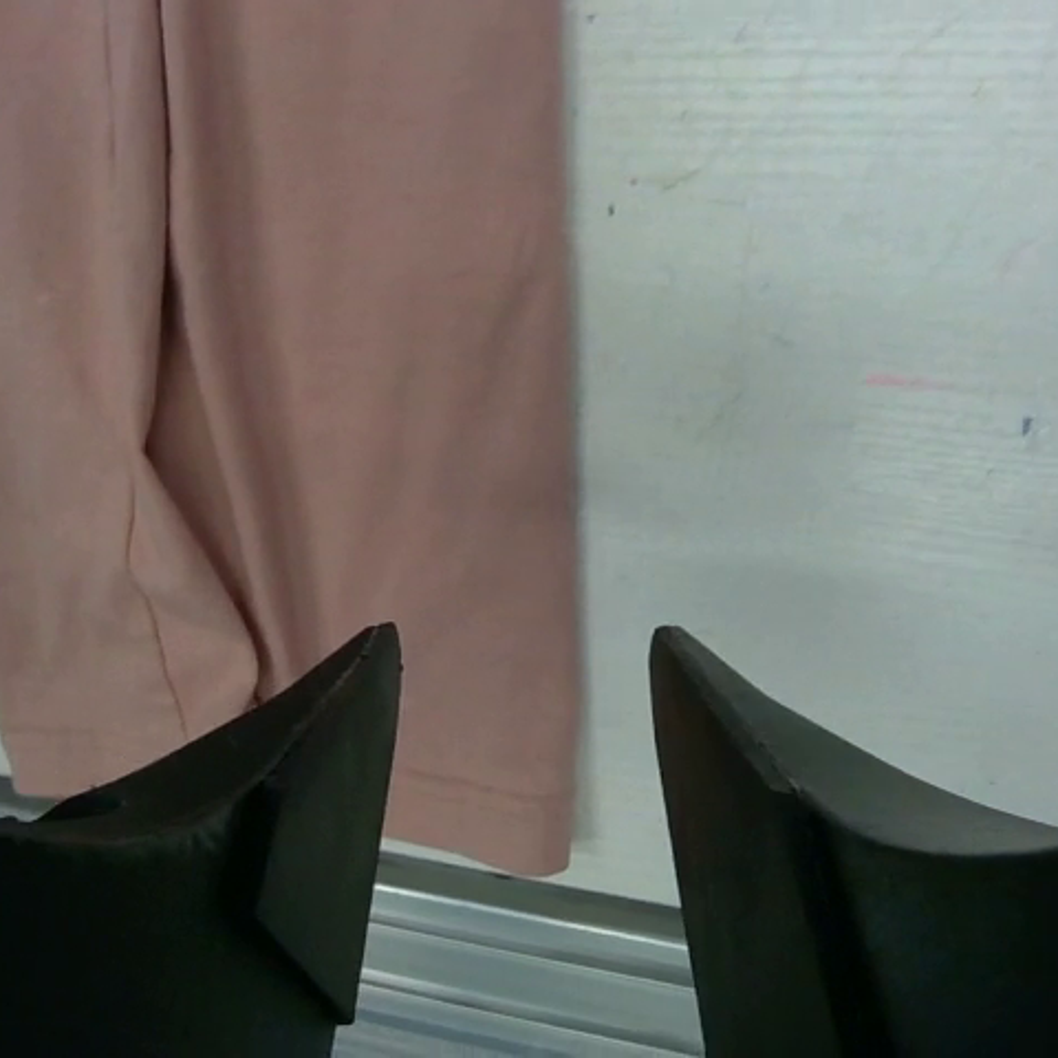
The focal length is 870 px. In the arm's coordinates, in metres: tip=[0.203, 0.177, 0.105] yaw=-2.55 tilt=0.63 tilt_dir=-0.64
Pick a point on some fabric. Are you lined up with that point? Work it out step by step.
Fabric: pixel (232, 247)
Where the gripper would land if lowered vertically: (606, 514)
Gap right in the picture: about -0.100 m
Gap up in the picture: about 0.070 m
Picture right, in the arm's axes = (cos(yaw), sin(yaw)) = (cos(-2.55), sin(-2.55)) = (-0.830, -0.558)
Picture up, in the arm's axes = (-sin(yaw), cos(yaw)) = (0.558, -0.830)
Move = gap right * picture right + gap up * picture up = -0.100 * (-0.830, -0.558) + 0.070 * (0.558, -0.830) = (0.122, -0.002) m
New position = tip + move = (0.203, 0.177) + (0.122, -0.002) = (0.325, 0.175) m
Distance to move = sqrt(0.122^2 + (-0.002)^2) = 0.122 m
Lined up (within 0.02 m)? 0.122 >= 0.02, so no
